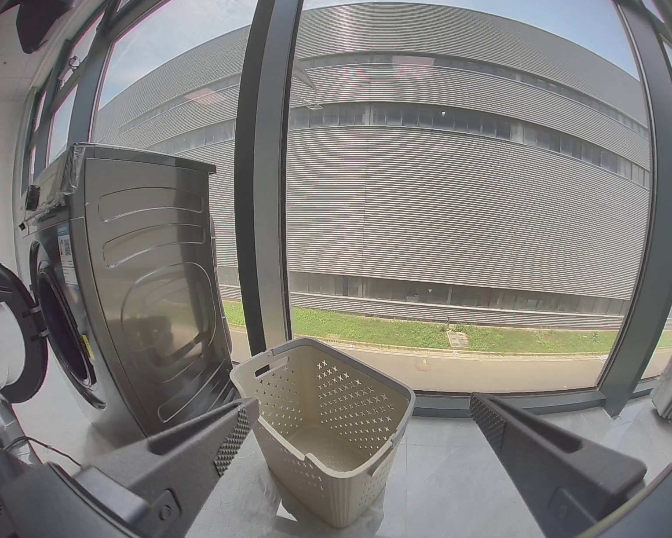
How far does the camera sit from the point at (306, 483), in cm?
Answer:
Depth: 35.9 cm.
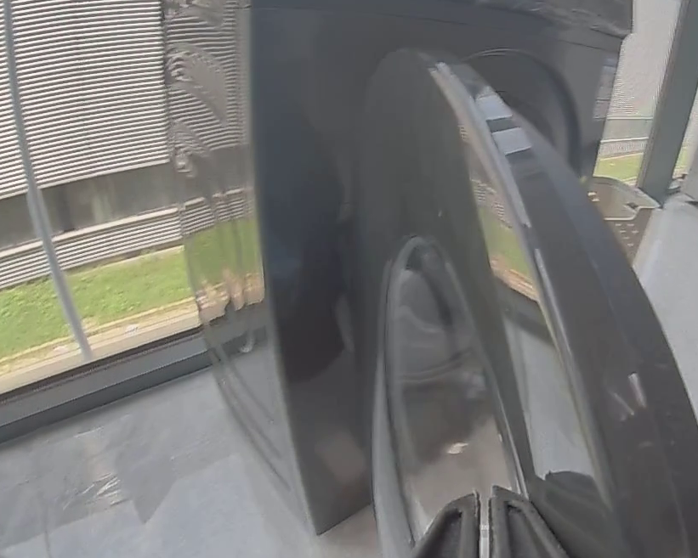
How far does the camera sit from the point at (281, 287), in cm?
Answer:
Depth: 43.4 cm.
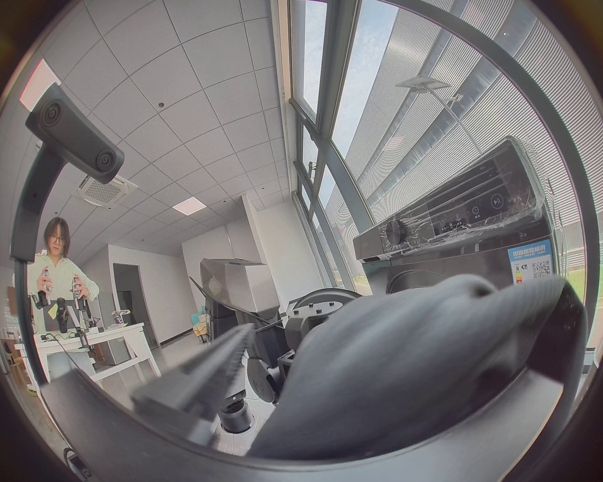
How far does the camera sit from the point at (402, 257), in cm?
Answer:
Depth: 36.5 cm.
